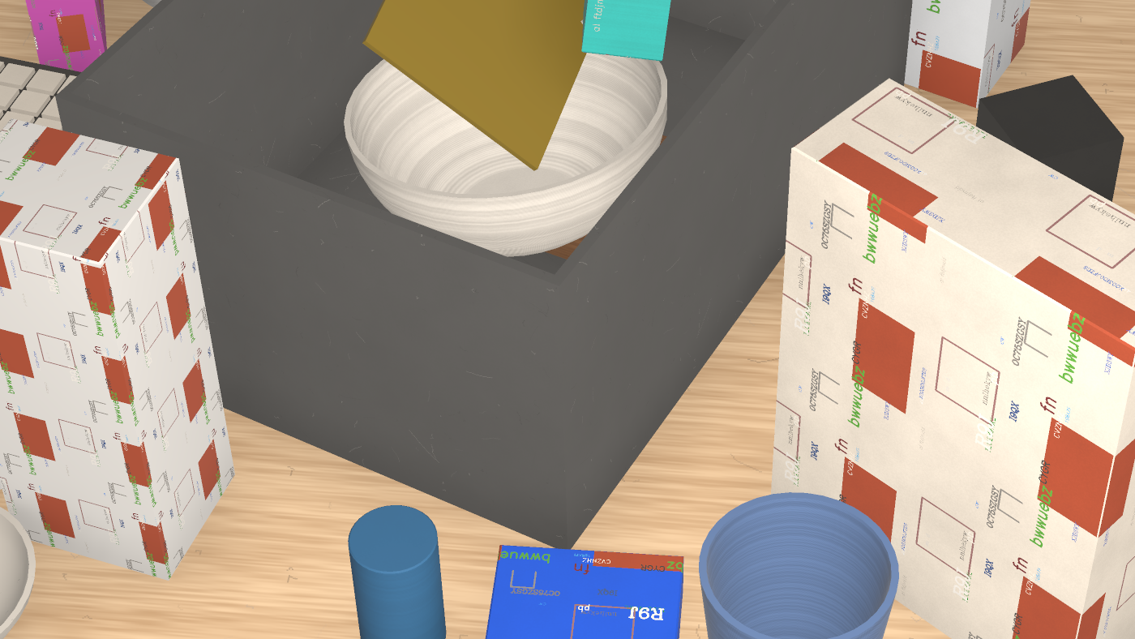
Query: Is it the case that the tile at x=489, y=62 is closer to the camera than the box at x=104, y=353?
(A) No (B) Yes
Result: A
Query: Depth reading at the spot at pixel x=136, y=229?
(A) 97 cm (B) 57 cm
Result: A
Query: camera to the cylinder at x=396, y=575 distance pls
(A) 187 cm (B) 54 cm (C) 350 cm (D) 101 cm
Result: D
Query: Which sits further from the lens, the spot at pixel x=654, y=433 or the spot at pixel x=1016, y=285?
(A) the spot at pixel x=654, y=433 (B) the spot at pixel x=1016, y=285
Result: A
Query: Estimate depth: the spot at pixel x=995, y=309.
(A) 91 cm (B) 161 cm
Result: A
